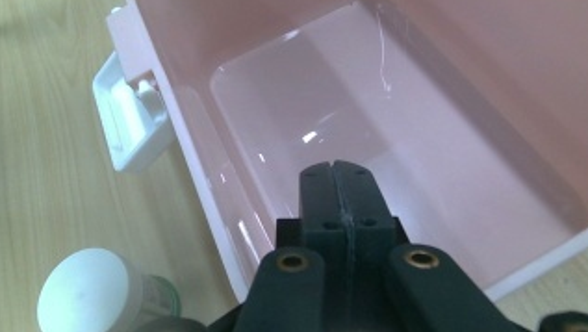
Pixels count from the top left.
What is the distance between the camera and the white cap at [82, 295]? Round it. Depth: 0.16 metres.
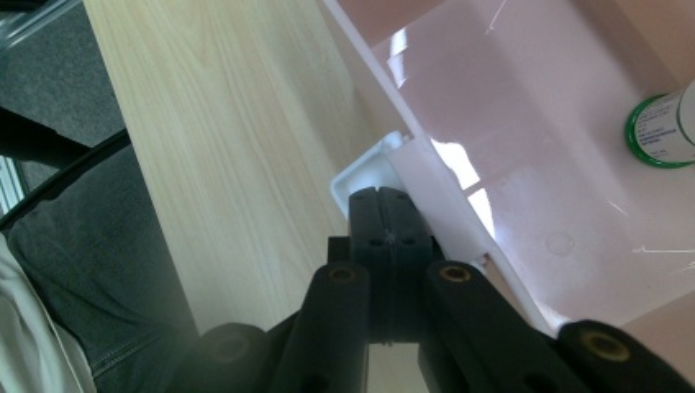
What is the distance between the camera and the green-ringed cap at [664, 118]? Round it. Depth: 0.17 metres.
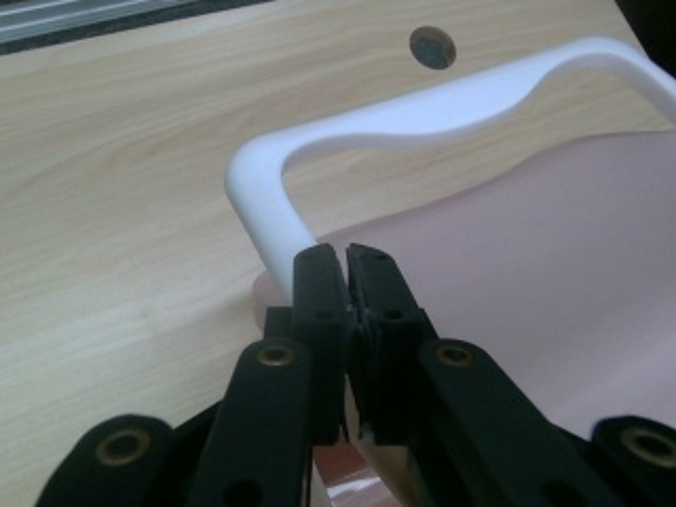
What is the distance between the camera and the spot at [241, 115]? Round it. Depth: 0.38 metres.
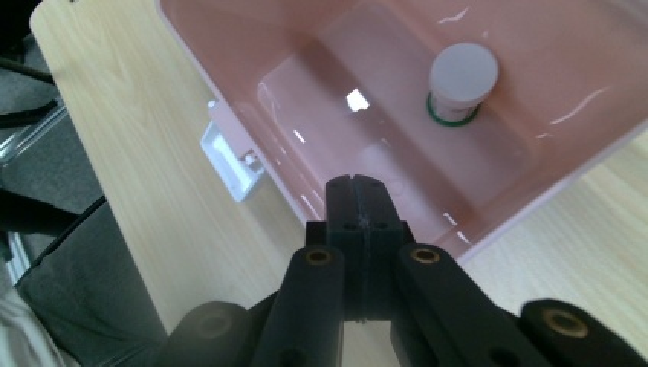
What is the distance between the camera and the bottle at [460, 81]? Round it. Depth: 0.21 metres.
